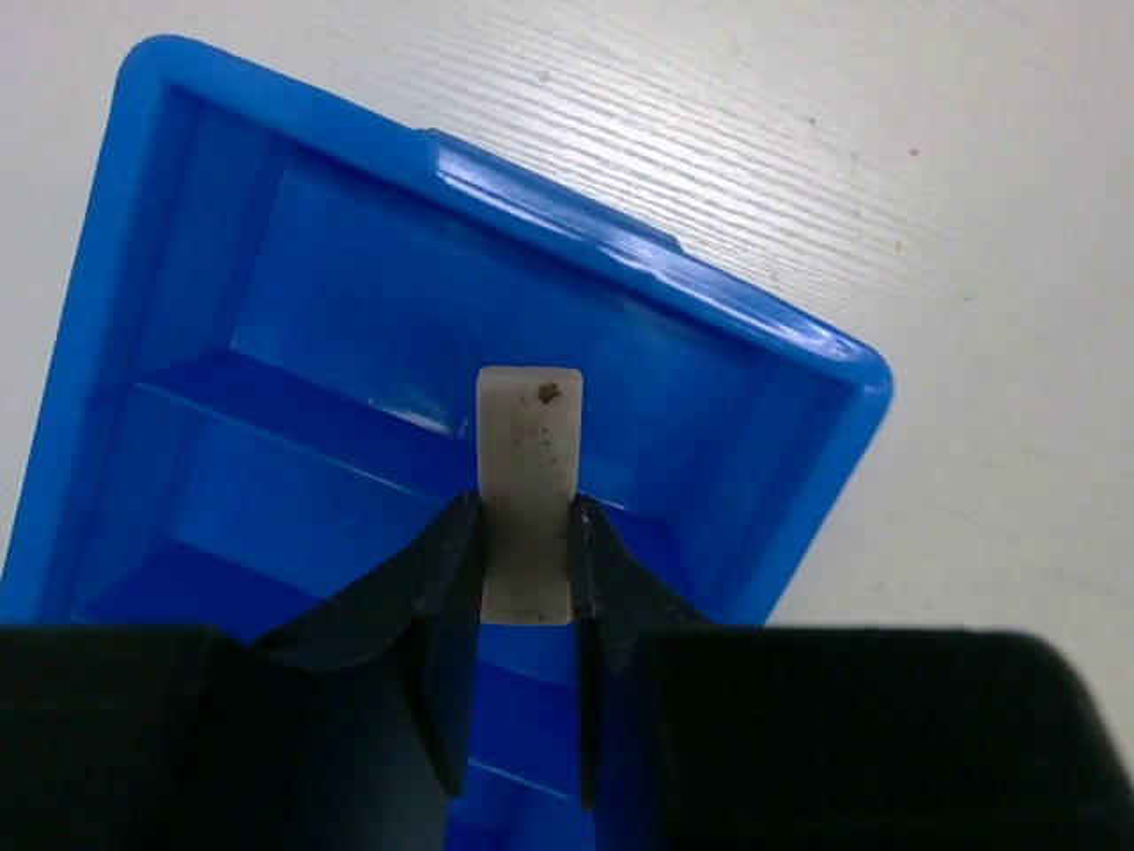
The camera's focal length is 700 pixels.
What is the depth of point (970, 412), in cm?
26.1
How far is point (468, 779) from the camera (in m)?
0.303
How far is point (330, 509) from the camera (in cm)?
27.1
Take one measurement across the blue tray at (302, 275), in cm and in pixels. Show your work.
Real size ≈ 20.2 cm
Edge pixels: (62, 322), (829, 504)
Size in pixels = √((829 − 62)² + (504 − 322)²) = 788 px
